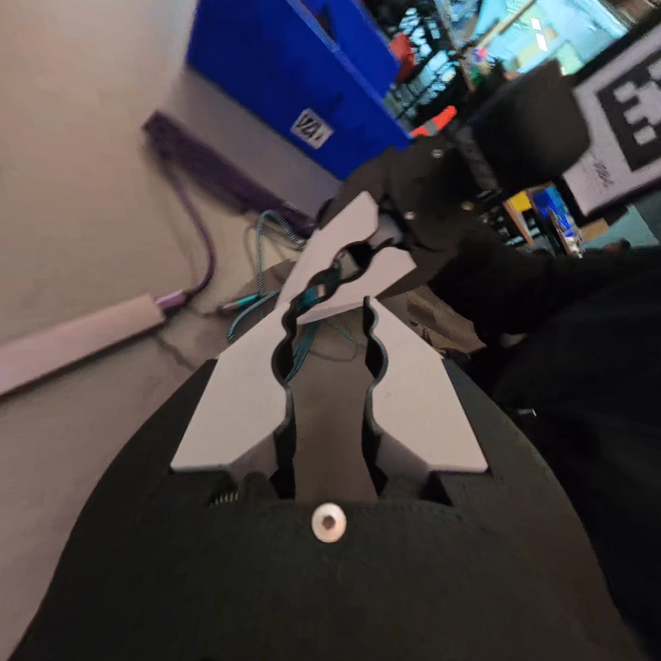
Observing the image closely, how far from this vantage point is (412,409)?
0.075 meters

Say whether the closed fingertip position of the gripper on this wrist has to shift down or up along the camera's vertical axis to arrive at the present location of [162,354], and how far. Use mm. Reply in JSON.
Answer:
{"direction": "down", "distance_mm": 30}

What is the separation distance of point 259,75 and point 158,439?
0.351 m

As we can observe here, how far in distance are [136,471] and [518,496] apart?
0.081 meters

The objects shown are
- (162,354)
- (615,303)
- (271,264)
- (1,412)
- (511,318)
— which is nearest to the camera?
(1,412)

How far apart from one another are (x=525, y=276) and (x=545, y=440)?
0.642 ft

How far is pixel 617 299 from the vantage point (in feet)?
0.986

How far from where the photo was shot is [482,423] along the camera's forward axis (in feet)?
0.235

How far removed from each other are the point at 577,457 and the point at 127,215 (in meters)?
0.428

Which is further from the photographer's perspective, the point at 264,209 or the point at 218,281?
the point at 264,209

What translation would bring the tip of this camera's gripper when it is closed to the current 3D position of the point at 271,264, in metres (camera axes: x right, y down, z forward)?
(-0.055, -0.046, 0.108)

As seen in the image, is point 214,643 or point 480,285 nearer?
point 214,643

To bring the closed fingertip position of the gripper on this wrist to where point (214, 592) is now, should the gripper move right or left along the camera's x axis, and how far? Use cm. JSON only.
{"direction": "left", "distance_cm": 1.7}

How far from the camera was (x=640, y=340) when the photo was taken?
27.0 centimetres

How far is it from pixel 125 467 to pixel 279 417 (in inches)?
1.38

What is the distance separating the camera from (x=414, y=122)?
358.1 centimetres

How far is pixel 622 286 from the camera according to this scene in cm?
30.3

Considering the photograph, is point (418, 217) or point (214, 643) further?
point (418, 217)

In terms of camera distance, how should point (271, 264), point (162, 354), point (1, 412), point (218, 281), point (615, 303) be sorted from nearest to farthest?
1. point (1, 412)
2. point (162, 354)
3. point (218, 281)
4. point (271, 264)
5. point (615, 303)

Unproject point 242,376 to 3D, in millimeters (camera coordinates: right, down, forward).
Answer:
(-27, 14, 86)

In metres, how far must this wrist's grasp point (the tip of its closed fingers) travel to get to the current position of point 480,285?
0.283

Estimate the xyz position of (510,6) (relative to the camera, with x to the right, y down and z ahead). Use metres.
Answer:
(2.861, -5.145, 4.402)

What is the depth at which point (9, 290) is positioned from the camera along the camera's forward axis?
137mm

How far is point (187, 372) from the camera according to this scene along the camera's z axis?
18.0 centimetres

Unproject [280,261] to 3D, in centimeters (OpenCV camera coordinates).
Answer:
(-4.8, -6.7, 26.8)

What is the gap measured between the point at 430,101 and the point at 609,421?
4182 millimetres

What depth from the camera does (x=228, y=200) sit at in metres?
0.249
